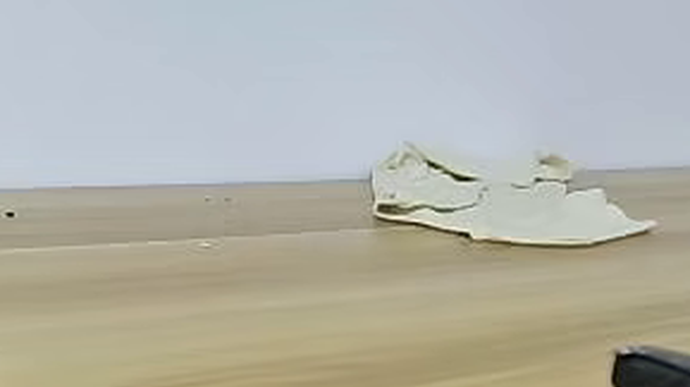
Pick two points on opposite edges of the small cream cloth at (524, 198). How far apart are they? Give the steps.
True size ≈ 21.5 cm
Edge pixels: (372, 186), (618, 206)
Size in the image = √((618 − 372)² + (206 − 186)²) = 247 px
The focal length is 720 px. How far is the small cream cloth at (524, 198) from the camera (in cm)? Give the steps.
Distance = focal length × true size / size in the image = 720 × 21.5 / 247 = 62.7 cm
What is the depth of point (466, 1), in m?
0.664
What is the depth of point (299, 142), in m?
0.667
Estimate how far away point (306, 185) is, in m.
0.671
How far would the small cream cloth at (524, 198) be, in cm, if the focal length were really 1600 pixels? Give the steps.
Distance = focal length × true size / size in the image = 1600 × 21.5 / 247 = 139.3 cm
